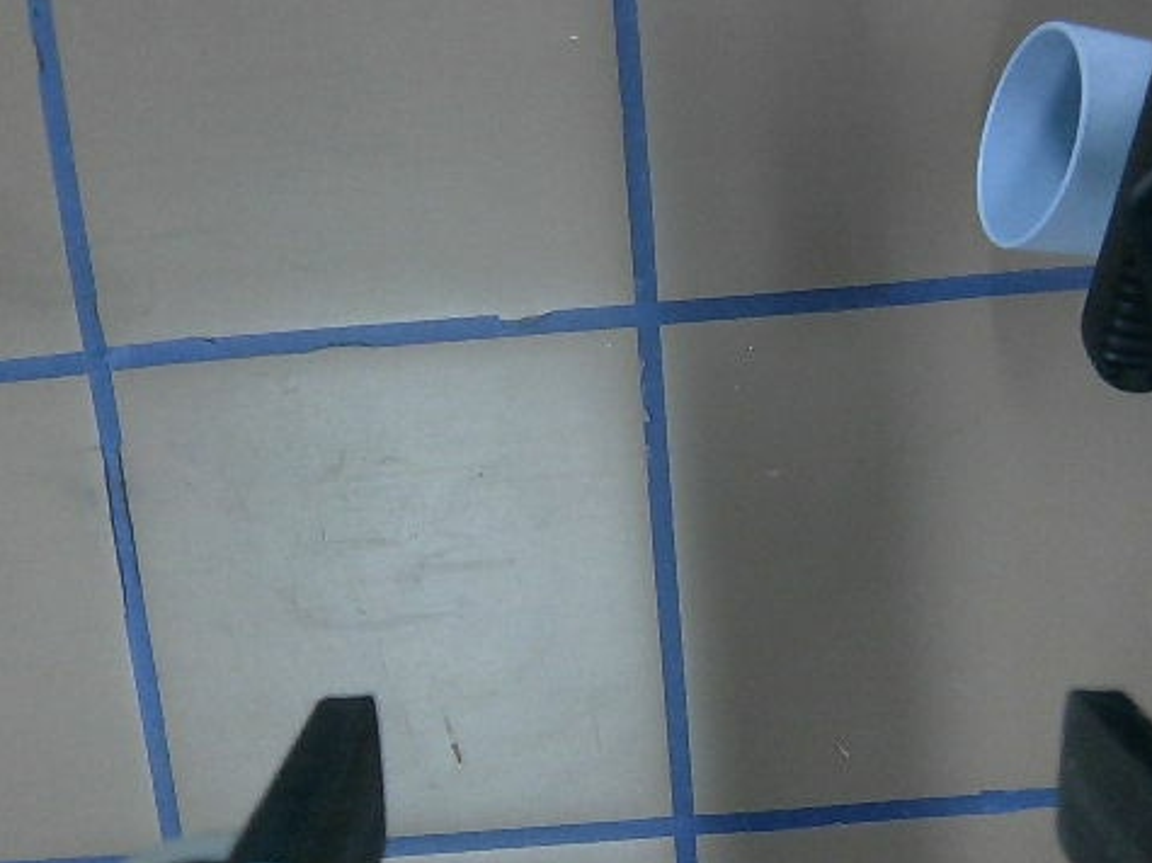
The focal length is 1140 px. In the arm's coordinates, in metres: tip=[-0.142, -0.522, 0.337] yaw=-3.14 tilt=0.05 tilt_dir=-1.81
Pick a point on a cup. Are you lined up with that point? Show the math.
Cup: at (1090, 122)
Where the gripper would land: (673, 409)
Error right in the image ≈ 0.133 m
Error up in the image ≈ 0.106 m
Image right, in the arm's axes = (cos(yaw), sin(yaw)) = (cos(-3.14), sin(-3.14)) = (-1.000, -0.002)
Image up, in the arm's axes = (-sin(yaw), cos(yaw)) = (0.002, -1.000)
Move = error right × image right + error up × image up = 0.133 × (-1.000, -0.002) + 0.106 × (0.002, -1.000) = (-0.133, -0.106) m
Goal = tip + move = (-0.142, -0.522) + (-0.133, -0.106) = (-0.275, -0.628) m
Distance to move = √((-0.133)² + (-0.106)²) = 0.170 m
Lined up (within 0.02 m)? 0.170 ≥ 0.02, so no
